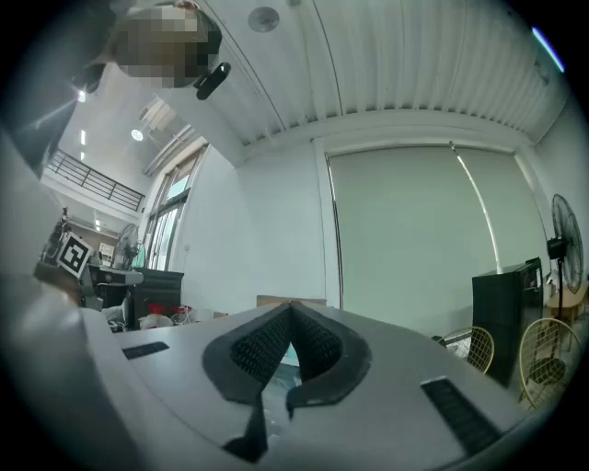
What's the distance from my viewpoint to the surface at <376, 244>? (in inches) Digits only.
42.9
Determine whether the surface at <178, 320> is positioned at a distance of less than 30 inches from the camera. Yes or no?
no
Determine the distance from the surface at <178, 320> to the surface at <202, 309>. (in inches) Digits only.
11.5
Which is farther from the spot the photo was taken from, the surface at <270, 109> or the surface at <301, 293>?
surface at <270, 109>
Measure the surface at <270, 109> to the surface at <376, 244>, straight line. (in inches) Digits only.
70.7
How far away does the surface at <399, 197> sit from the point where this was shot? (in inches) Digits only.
43.8
